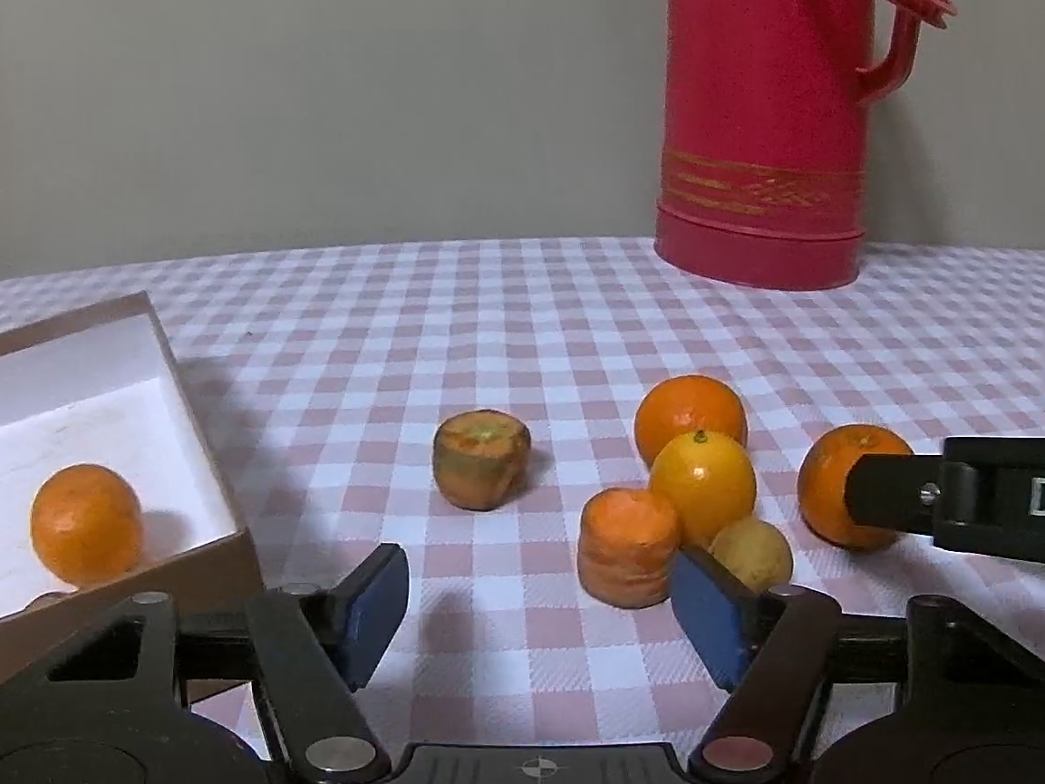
Cropping in from just one edge, from which edge, bottom or top, would the tall red thermos survive longer than the greenish-brown chunk at [482, 459]? bottom
Taking the top-left corner as the origin, which would have the maximum y pixel coordinate, the greenish-brown chunk at [482, 459] or the tall red thermos? the greenish-brown chunk
If they were matching objects, which would take up fewer pixels in this wrist-camera shot, the tall red thermos or the yellow-orange fruit at [702, 488]? the tall red thermos
With the camera looking straight north, which compass direction, east or west, leads from the small yellowish fruit at [753, 554] toward the greenish-brown chunk at [482, 459]? west
Viewed in portrait after a clockwise quarter-turn, does the yellow-orange fruit at [702, 488] lie toward the bottom or top? bottom
